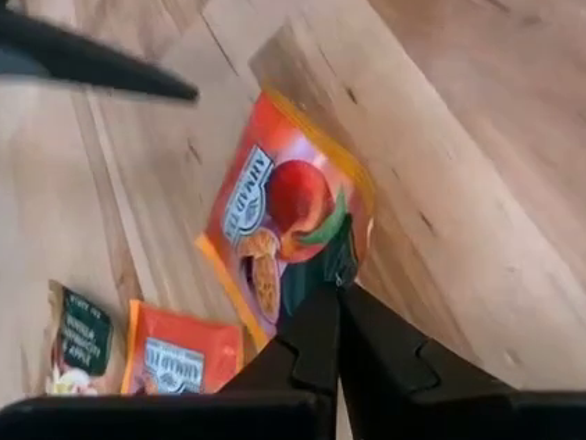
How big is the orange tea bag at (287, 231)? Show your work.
Real size ≈ 6.2 cm
Endpoints: (247, 327), (327, 138)
Apparent size = √((327 − 247)² + (327 − 138)²) = 205 px
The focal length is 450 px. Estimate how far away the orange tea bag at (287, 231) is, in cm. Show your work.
Distance = focal length × real size ÷ apparent size = 450 × 6.2 ÷ 205 = 13.6 cm
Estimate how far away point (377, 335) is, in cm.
7.6
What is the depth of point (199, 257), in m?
0.164
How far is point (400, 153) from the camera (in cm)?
12.1
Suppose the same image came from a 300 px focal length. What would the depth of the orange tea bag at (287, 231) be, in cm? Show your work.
Distance = focal length × real size ÷ apparent size = 300 × 6.2 ÷ 205 = 9.1 cm
